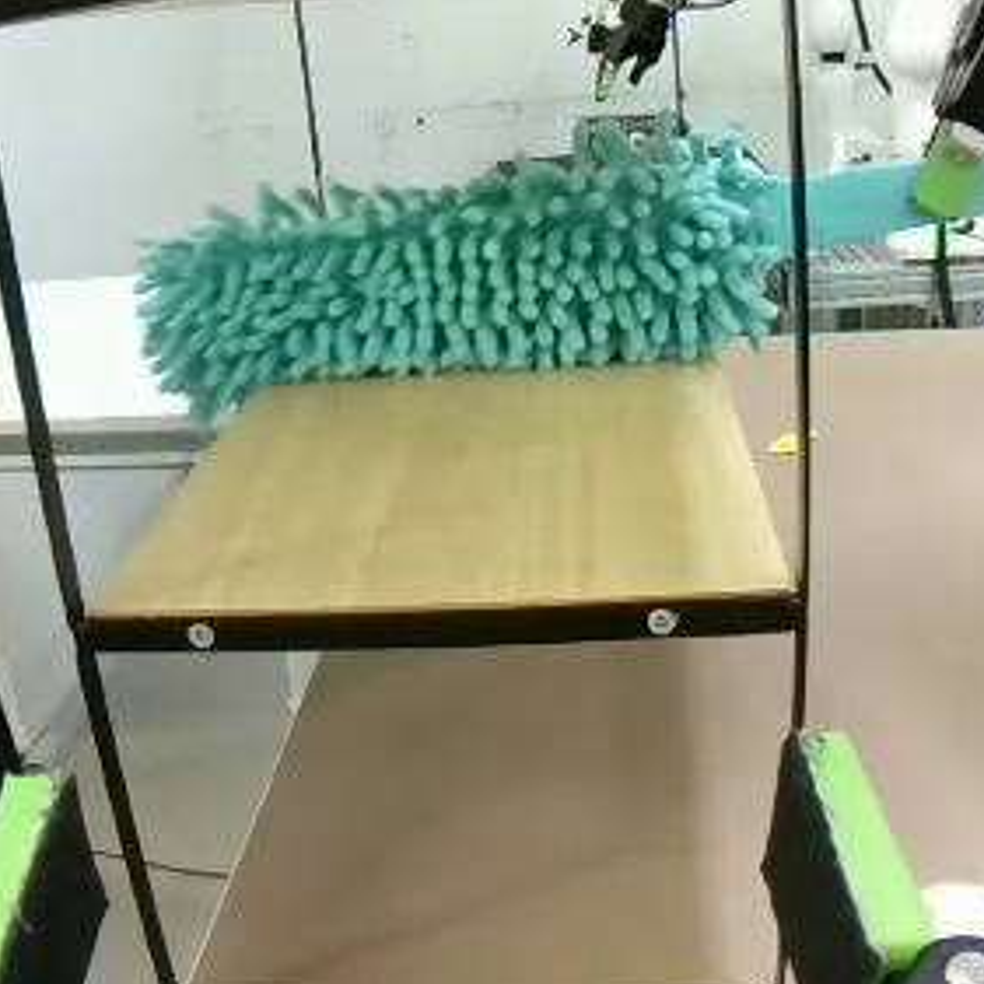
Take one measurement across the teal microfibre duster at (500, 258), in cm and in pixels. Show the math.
Real size ≈ 27.6 cm
Opposite edges: (140, 305), (790, 222)
Apparent size = √((790 - 140)² + (305 - 222)²) = 655 px
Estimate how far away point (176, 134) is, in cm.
316.8
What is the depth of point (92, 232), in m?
2.67
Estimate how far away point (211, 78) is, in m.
3.37
